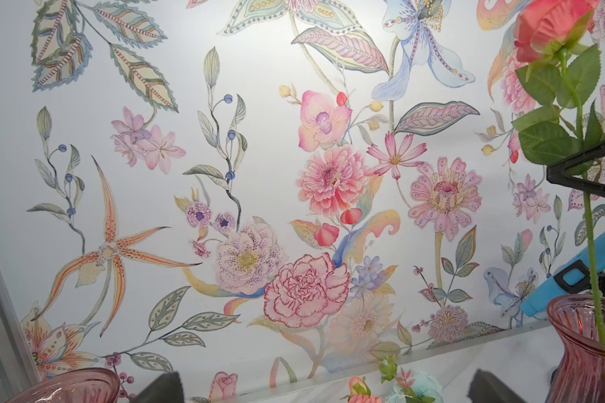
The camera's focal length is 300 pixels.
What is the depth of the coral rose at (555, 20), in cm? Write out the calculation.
True size: about 4.6 cm
Edges: (533, 1), (576, 40)
Size in pixels = sqrt((576 - 533)^2 + (40 - 1)^2) = 58 px
Distance from the camera = focal length * true size / size in pixels = 300 * 4.6 / 58 = 23.8 cm
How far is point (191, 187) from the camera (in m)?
0.453
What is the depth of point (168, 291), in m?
0.480
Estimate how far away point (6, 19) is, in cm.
36.4
